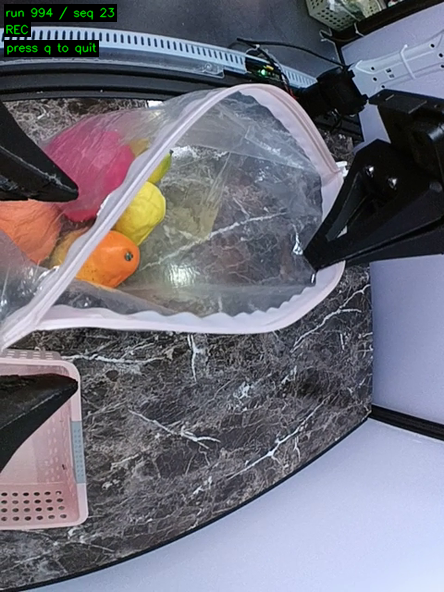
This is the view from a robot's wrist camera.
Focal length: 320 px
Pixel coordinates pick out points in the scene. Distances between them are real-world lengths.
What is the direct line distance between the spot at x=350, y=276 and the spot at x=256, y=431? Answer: ~372 mm
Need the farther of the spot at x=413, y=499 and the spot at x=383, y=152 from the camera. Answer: the spot at x=413, y=499
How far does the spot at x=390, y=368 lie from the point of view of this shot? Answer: ~725 mm
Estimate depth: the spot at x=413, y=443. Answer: ~613 mm
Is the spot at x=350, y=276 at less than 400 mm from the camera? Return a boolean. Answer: false
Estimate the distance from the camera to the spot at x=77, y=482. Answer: ~277 mm
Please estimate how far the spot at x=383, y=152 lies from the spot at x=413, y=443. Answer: ~752 mm
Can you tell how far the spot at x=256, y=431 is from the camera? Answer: ~518 mm
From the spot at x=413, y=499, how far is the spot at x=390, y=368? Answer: ~353 mm
